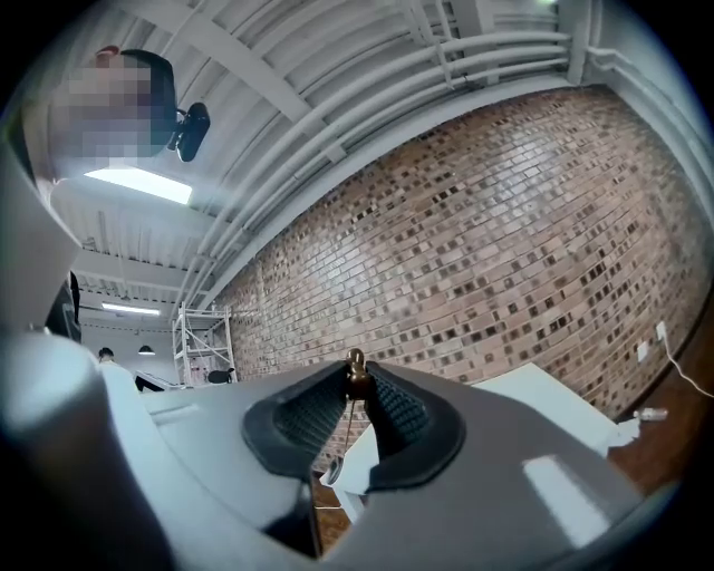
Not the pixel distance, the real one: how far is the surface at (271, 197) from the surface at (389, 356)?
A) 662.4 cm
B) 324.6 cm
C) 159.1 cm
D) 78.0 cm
C
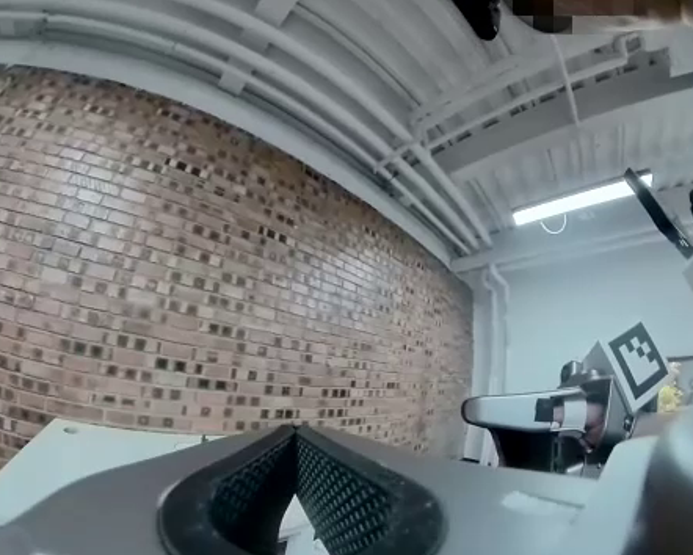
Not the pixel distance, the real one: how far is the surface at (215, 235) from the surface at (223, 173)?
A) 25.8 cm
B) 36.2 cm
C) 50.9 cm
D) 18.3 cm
B
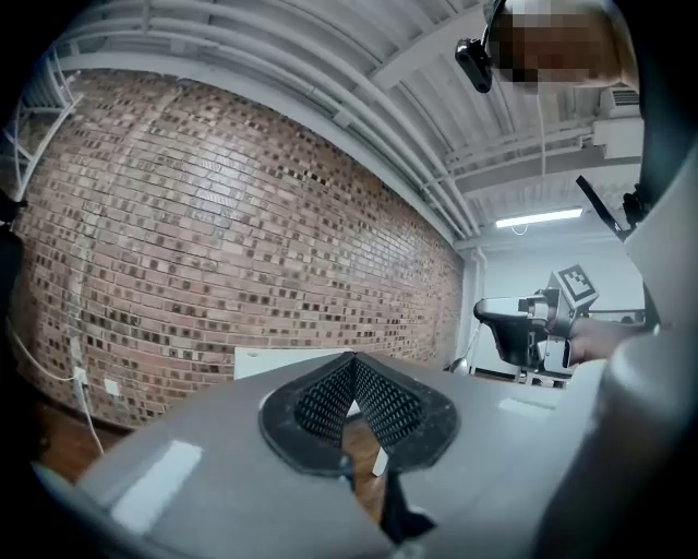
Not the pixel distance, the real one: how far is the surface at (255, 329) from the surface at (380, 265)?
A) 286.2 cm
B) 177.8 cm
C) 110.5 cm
C
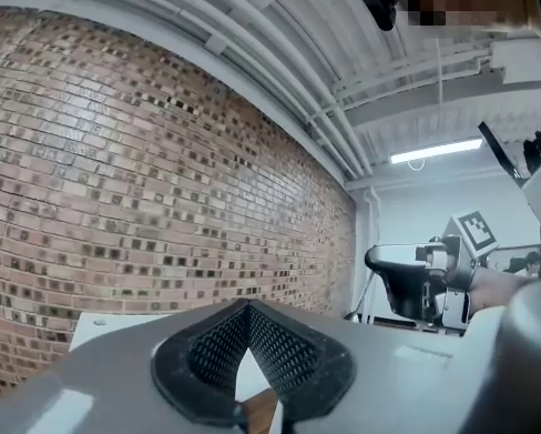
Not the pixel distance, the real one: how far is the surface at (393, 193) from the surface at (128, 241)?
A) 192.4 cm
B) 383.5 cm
B
